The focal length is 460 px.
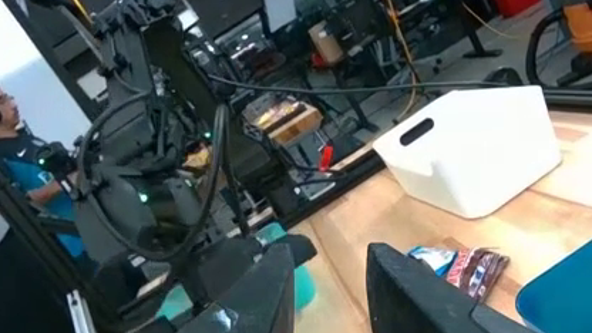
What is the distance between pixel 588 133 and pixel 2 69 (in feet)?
10.585

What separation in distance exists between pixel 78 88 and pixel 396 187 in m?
2.089

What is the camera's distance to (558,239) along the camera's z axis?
1.245 feet

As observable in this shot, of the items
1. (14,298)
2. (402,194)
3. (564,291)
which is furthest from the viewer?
(14,298)

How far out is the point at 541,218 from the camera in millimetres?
417

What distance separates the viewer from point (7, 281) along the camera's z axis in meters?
3.061

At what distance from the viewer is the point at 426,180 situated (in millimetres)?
515

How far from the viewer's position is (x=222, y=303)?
7.4cm

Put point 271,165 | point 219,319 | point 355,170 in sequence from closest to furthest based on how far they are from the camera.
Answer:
1. point 219,319
2. point 271,165
3. point 355,170

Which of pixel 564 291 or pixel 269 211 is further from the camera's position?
pixel 269 211

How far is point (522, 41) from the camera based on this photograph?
3919mm

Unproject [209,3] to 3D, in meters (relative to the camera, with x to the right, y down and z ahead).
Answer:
(-0.813, -1.538, 4.471)

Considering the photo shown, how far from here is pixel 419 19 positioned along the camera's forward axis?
15.320ft

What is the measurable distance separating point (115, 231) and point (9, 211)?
1.556 ft

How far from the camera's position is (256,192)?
2.503ft

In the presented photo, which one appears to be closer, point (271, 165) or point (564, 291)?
point (564, 291)

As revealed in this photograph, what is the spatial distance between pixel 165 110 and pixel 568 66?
3.455 meters

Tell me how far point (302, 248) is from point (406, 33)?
15.060 ft

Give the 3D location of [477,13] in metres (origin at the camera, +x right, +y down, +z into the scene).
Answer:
(1.888, -1.587, 4.882)

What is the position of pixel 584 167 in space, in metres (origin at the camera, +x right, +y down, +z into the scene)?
(0.283, 0.001, 0.451)

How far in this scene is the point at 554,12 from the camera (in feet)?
10.679

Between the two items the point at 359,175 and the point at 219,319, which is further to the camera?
the point at 359,175

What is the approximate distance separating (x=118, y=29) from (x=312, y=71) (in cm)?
408.3
